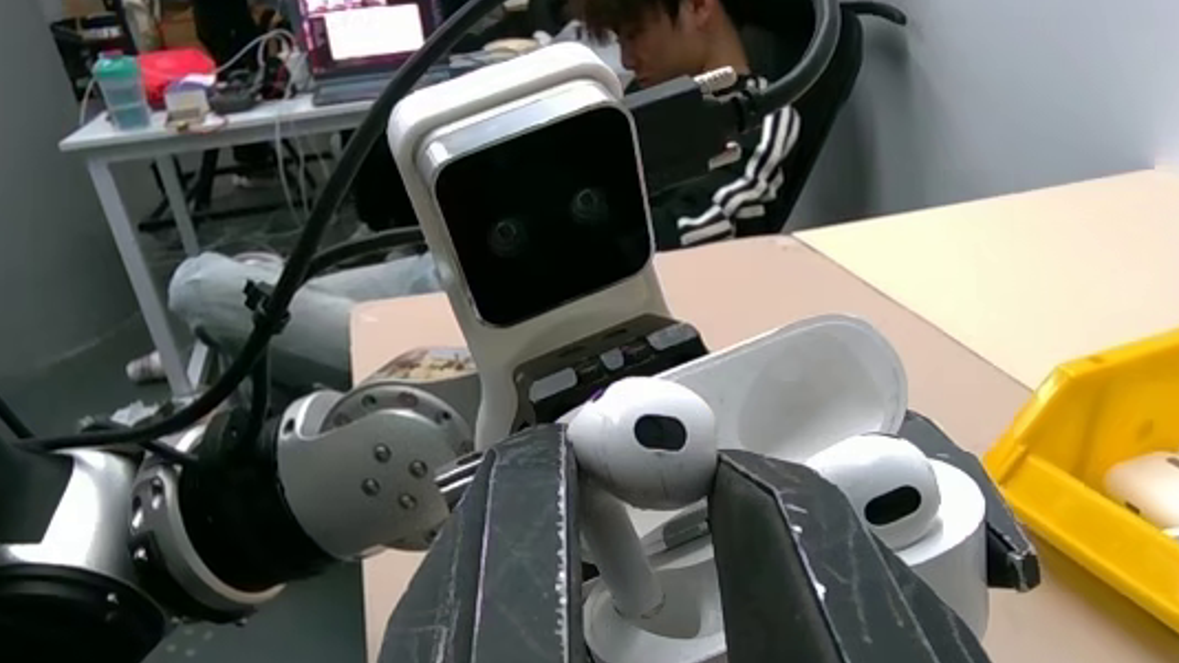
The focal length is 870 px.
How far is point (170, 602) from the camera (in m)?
0.29
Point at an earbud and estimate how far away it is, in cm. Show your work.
Location: (882, 472)
Endpoints: (846, 441), (930, 525)
Span in the image = sqrt((930 - 846)^2 + (525 - 441)^2) = 119 px
Physical span ≈ 1.5 cm
Depth = focal length * physical span / span in the image = 870 * 1.5 / 119 = 11.0 cm
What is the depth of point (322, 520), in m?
0.27
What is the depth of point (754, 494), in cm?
8.4
